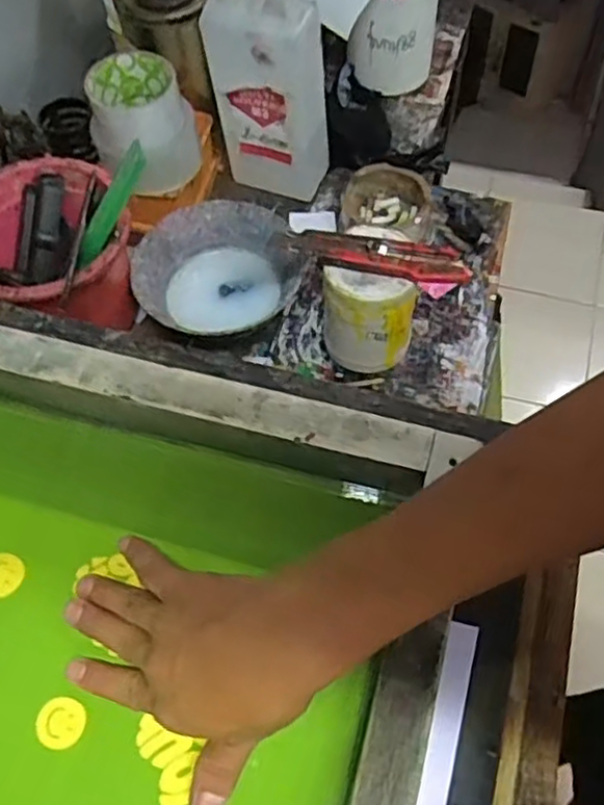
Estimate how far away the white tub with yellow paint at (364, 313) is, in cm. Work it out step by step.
Endpoints: (369, 274), (369, 376)
Actual size ≈ 9.2 cm
Size in the image = 376 − 274 = 102 px
Focal length ≈ 720 px
Depth = focal length × actual size / size in the image = 720 × 9.2 / 102 = 64.9 cm
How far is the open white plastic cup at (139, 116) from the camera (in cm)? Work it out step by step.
Endpoints: (143, 52), (143, 196)
Actual size ≈ 14.0 cm
Size in the image = 196 − 52 = 144 px
Depth = focal length × actual size / size in the image = 720 × 14.0 / 144 = 70.0 cm
